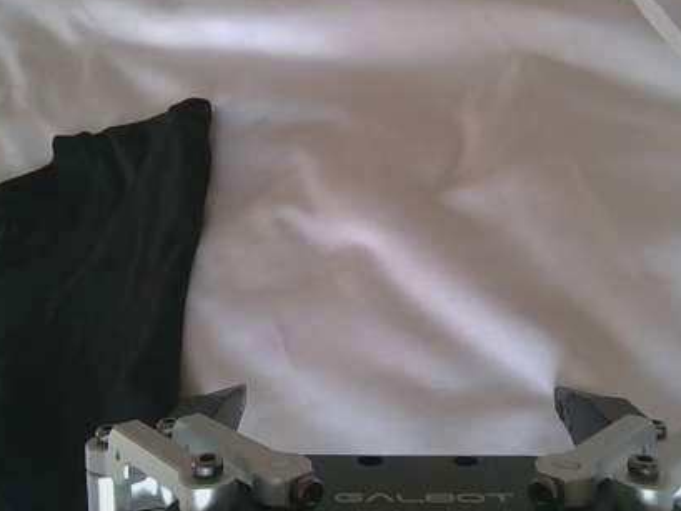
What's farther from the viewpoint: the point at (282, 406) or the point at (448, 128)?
point at (448, 128)
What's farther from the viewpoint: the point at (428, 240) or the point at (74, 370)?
point at (74, 370)
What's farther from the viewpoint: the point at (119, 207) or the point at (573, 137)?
point at (119, 207)
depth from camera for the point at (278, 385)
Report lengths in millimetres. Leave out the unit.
280
